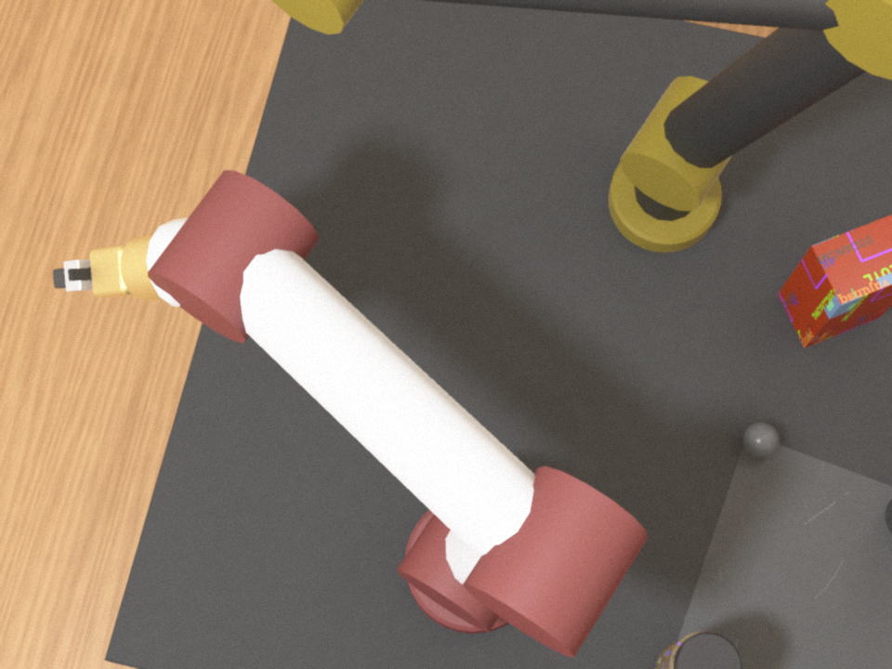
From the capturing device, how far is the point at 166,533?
5.133 ft

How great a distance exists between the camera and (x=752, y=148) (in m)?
1.690

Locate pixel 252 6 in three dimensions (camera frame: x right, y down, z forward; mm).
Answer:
(-338, -571, 2591)

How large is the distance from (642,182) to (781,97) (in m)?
0.290

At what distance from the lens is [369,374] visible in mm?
1255

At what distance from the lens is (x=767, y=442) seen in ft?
5.107

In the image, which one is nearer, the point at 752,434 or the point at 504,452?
the point at 504,452

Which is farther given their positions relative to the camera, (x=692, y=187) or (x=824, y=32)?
(x=692, y=187)

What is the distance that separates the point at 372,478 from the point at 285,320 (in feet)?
1.143

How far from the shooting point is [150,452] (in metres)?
2.366

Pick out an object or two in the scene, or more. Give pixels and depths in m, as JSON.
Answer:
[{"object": "ball", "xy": [761, 439], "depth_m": 1.556}]

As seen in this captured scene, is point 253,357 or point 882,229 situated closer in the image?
point 882,229

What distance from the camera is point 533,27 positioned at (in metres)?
1.733

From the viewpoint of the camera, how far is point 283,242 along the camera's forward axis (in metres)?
1.316

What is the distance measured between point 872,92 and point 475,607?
2.545 ft

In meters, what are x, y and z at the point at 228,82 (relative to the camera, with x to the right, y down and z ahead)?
(-0.374, -0.433, 2.550)

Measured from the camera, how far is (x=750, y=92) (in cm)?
128.6

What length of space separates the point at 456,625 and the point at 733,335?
1.444ft
